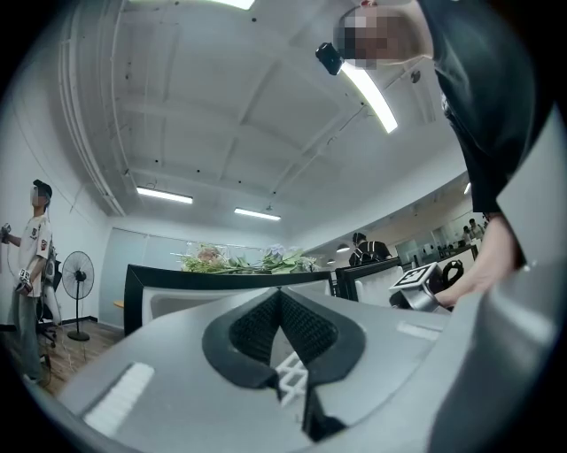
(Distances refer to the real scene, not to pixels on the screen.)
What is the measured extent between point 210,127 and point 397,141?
403.2 cm

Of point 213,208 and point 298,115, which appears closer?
point 298,115

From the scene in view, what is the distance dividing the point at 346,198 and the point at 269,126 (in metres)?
2.79

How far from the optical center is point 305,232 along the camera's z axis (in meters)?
4.83

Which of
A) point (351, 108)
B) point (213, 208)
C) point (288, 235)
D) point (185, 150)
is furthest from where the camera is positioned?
point (288, 235)

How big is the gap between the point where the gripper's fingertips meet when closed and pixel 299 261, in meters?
0.29

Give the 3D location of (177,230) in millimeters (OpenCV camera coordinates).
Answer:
(-3076, 177, 3324)

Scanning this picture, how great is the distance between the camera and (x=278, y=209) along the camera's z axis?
4.91 metres

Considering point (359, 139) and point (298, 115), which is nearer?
point (298, 115)

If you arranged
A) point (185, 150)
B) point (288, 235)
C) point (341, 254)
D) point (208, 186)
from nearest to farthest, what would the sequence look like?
1. point (185, 150)
2. point (208, 186)
3. point (341, 254)
4. point (288, 235)

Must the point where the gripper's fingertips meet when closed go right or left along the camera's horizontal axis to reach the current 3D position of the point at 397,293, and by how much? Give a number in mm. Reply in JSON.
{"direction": "right", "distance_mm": 151}

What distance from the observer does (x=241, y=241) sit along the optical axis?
448.7cm

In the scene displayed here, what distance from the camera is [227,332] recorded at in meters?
0.05

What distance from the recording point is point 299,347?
79 millimetres

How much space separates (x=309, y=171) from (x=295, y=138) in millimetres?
1027

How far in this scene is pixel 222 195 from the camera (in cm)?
383.2

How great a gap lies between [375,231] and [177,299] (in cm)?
454.5

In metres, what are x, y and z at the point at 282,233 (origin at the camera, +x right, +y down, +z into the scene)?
(-0.030, 0.363, 5.554)

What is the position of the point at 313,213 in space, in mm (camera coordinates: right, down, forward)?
(1065, -382, 4621)

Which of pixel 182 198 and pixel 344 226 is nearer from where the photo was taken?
pixel 182 198

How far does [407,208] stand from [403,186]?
53.0 cm

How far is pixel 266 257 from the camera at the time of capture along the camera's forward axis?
402mm

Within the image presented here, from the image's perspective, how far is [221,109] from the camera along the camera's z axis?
1861mm

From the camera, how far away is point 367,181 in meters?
3.20

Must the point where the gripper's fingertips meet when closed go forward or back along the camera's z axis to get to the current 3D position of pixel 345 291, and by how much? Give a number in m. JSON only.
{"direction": "forward", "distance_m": 0.196}

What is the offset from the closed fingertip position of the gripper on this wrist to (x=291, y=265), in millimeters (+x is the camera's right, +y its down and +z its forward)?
(15, 65, 261)

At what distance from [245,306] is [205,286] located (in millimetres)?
111
